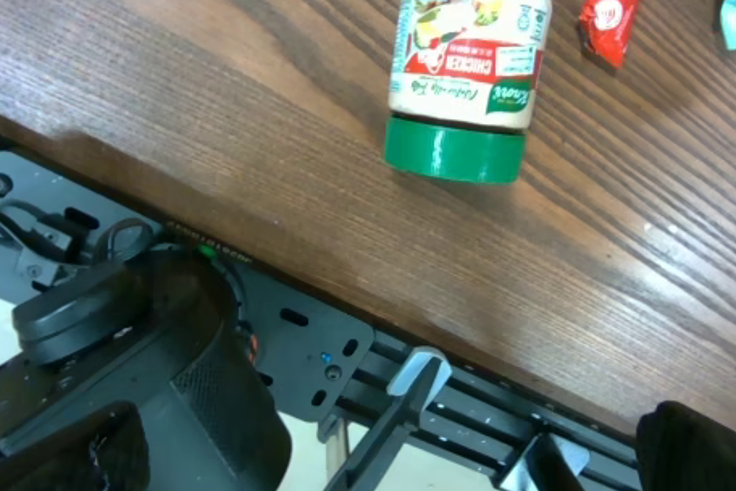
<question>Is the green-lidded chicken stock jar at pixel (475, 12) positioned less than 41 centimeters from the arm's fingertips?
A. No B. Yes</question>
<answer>B.</answer>
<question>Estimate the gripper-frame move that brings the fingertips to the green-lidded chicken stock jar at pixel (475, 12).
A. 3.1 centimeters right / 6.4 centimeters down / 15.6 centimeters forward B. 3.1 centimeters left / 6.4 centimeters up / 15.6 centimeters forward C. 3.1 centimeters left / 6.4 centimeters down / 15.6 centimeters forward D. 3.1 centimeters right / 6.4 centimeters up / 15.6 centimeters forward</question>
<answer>D.</answer>
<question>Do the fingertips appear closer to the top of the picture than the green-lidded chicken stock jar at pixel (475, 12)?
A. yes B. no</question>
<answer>B.</answer>
